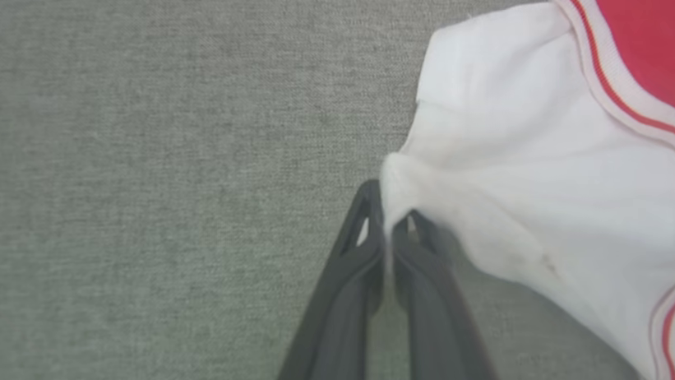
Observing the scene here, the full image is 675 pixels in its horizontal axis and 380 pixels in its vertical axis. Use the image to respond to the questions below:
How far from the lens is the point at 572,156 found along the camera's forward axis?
127mm

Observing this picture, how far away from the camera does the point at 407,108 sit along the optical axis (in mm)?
143

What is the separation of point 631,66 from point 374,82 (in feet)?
0.328

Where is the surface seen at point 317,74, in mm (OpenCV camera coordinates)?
(-7, -42, 148)

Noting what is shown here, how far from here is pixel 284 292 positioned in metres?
0.131

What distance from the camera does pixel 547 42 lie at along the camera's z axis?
0.141m

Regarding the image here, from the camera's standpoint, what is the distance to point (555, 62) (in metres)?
0.138

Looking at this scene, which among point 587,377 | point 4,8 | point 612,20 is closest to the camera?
point 587,377

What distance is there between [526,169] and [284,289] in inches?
3.42

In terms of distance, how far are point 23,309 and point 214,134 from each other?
0.075m

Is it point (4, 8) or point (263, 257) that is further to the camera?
point (4, 8)

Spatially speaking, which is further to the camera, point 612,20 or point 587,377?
point 612,20

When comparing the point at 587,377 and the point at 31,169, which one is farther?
the point at 31,169

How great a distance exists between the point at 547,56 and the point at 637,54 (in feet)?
0.126

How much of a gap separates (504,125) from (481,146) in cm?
1.2

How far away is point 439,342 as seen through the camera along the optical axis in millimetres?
64

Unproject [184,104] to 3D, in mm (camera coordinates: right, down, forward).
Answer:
(-52, -30, 147)

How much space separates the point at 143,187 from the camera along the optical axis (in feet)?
0.460

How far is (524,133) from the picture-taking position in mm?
131

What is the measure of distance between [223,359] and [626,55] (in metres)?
0.178

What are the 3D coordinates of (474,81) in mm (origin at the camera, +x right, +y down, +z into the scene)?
(49, -39, 136)

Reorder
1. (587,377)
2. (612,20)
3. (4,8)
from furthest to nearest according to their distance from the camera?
(4,8) → (612,20) → (587,377)

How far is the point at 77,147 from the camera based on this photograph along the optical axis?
0.146 meters
